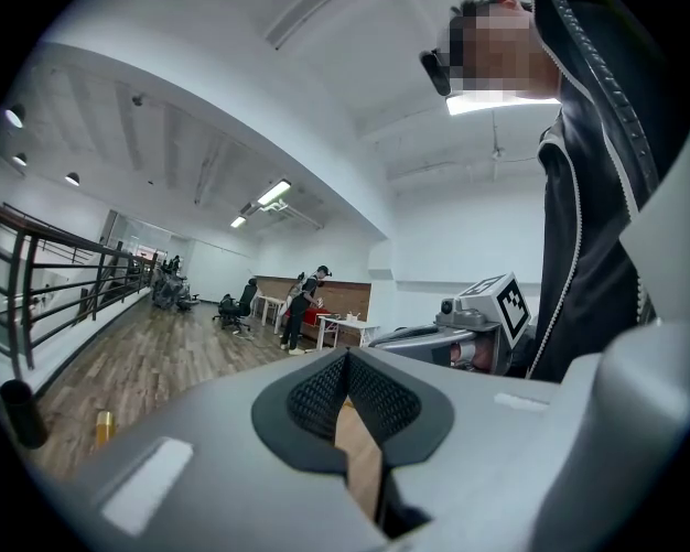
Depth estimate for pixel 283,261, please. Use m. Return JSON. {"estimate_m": 4.77}
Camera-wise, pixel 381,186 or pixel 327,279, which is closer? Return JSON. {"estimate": "pixel 381,186"}
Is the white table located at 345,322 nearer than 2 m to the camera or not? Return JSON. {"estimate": false}
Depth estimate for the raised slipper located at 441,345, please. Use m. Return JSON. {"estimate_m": null}
